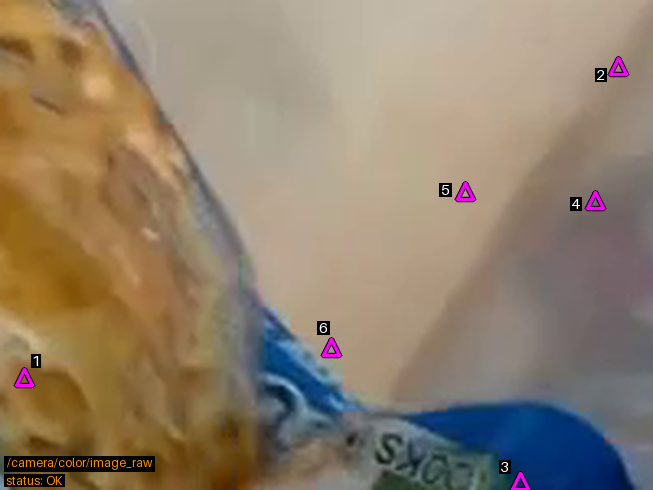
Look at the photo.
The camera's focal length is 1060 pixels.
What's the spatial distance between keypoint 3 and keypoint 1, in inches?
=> 2.0 inches.
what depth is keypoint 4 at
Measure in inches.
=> 8.3 inches.
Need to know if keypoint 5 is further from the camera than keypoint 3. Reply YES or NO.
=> YES.
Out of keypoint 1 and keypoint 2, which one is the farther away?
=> Keypoint 2.
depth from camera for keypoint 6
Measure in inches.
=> 7.4 inches.
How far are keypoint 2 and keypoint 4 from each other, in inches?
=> 0.9 inches.
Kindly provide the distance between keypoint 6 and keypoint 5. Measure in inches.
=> 1.4 inches.
